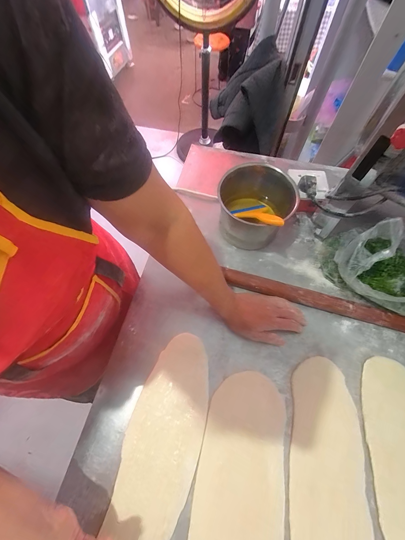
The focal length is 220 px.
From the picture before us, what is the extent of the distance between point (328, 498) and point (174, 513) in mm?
220

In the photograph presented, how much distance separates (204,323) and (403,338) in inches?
14.80

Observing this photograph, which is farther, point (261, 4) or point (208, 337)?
point (261, 4)

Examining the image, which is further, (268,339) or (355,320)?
(355,320)

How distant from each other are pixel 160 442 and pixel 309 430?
237 mm

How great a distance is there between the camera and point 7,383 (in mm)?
384

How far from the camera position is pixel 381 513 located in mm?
310

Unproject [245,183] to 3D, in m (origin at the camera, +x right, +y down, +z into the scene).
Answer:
(0.096, -0.194, 0.503)

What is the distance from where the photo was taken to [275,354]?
0.403 meters

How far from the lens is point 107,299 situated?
0.437 m

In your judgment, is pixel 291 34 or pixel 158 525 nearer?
pixel 158 525

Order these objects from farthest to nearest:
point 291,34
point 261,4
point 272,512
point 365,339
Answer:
point 261,4 > point 291,34 > point 365,339 > point 272,512

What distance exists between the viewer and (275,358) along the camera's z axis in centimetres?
40.1

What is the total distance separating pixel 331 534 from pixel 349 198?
0.515m

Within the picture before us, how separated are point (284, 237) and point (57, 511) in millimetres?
570

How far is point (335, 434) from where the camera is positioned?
1.139 ft

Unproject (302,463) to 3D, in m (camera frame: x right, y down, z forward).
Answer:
(0.152, 0.293, 0.334)

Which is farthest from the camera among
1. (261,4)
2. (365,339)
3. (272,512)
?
(261,4)

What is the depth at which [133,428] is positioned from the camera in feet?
1.155

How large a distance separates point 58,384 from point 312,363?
0.547m

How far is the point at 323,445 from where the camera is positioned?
34.1 cm

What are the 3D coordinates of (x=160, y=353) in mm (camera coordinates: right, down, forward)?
(-76, 151, 401)

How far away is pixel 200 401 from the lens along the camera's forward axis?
366 mm
